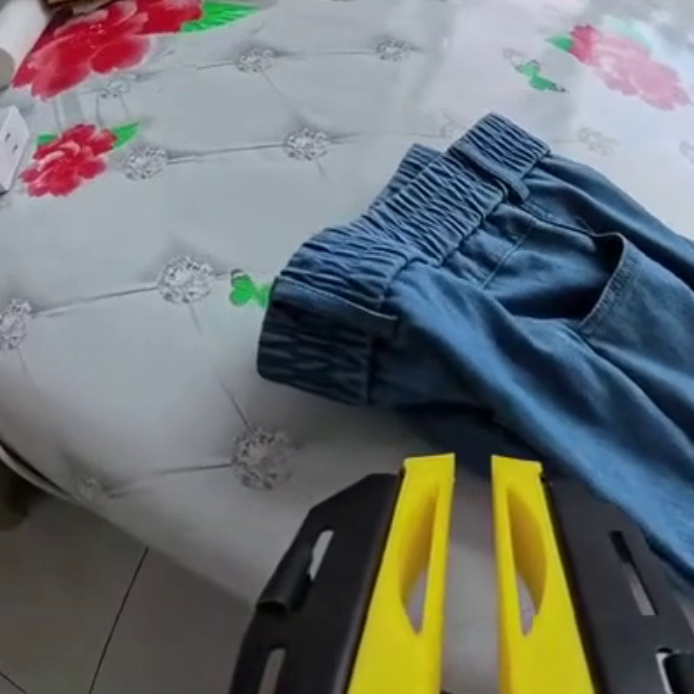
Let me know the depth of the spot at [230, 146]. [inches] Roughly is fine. It's about 12in away.
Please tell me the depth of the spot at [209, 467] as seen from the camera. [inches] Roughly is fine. 9in or so.
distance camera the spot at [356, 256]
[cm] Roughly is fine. That's 19cm.
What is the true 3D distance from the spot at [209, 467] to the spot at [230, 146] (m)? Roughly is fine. Approximately 0.20m.
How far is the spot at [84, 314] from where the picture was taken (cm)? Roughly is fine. Roughly 26cm.
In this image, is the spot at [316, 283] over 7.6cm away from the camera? yes
